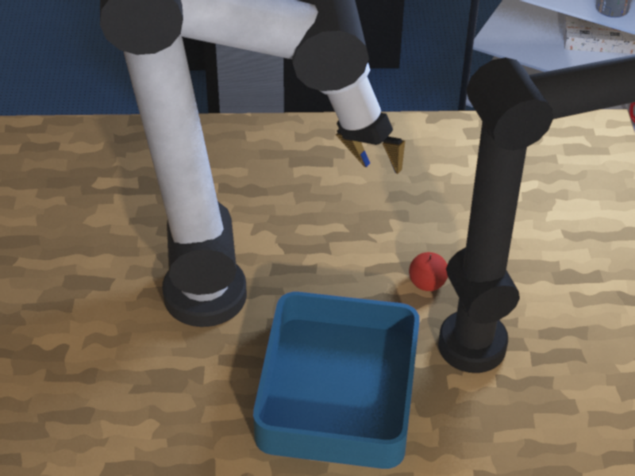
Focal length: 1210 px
How much more depth does the bin at (337, 380) have than point (149, 36) in meters? Leave out the unit.
0.33
What's the distance from my viewpoint to point (240, 187) in meters? Leave out the unit.
2.18
How far is point (586, 317) from where the picture was taken in meters? Leave out the unit.
1.97
Of the two, point (629, 180) and point (602, 85), which is closest to the camera?
point (602, 85)
how far away is point (563, 63) from the camera in this shot
(Unit: meters) Leave out the unit.
2.81
Find the distance between point (449, 185) and the camera. (Unit: meters) Leave out the unit.
2.19
